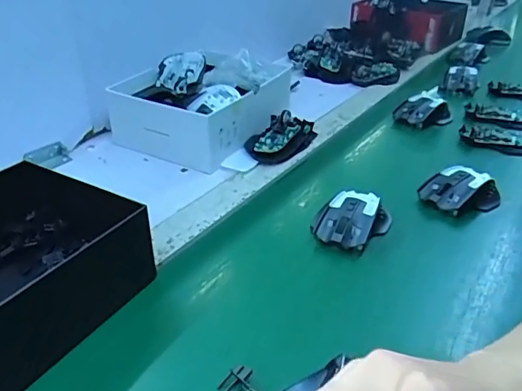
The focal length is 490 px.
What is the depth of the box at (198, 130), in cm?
79.8
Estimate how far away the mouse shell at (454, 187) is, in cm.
61.3
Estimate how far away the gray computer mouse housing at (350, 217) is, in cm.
56.8
